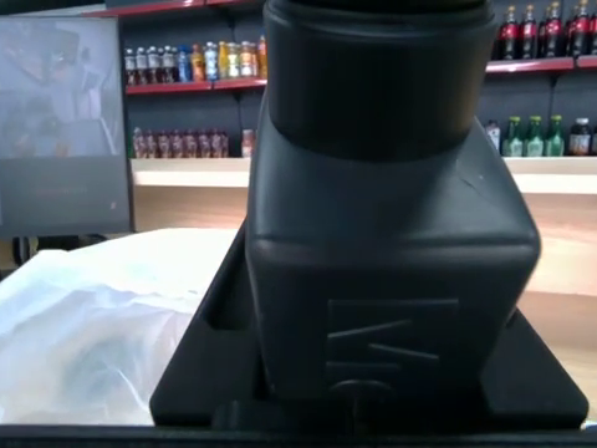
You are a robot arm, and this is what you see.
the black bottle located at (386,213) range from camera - 5 centimetres
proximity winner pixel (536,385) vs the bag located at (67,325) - pixel (536,385)
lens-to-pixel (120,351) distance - 37 centimetres
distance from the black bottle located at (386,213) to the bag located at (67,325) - 36 centimetres
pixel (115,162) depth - 52 centimetres
